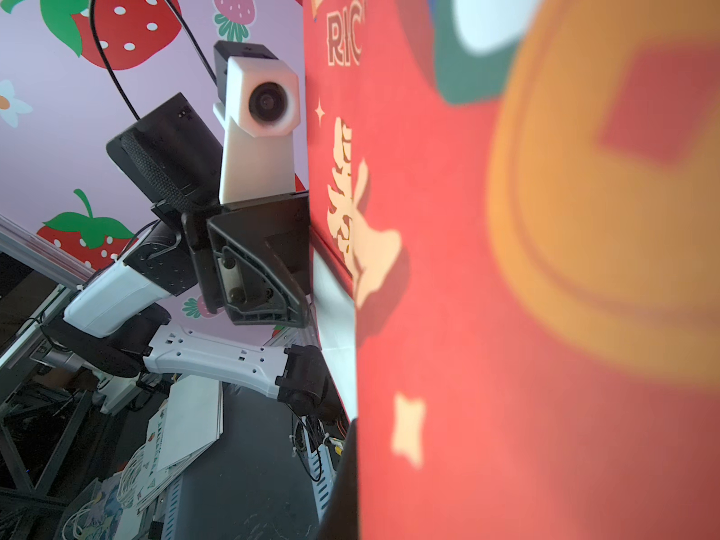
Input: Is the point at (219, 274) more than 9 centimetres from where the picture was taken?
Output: yes
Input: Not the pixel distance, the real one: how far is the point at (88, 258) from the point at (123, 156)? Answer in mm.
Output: 559 millimetres
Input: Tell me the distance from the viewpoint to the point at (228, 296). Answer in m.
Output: Somewhere near 0.181 metres.
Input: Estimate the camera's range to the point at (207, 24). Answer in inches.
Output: It's 20.5 inches away.
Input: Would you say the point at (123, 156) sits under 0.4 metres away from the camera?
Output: yes
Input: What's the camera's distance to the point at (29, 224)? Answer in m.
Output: Roughly 0.570 metres from the viewpoint.
